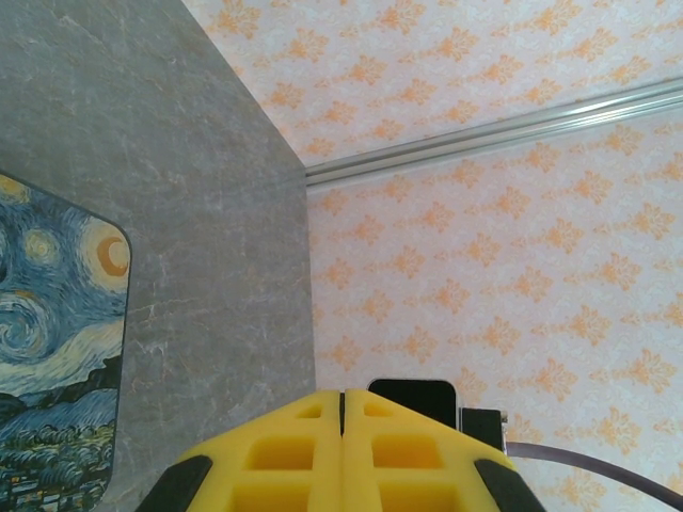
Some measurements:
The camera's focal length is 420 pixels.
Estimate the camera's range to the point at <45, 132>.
It's 263 mm away.
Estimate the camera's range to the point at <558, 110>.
It's 685 mm away.
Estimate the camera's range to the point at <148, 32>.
It's 384 mm away.
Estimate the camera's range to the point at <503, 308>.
It's 645 mm away.
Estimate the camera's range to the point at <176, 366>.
It's 344 mm away.
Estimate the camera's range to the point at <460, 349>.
It's 646 mm away.
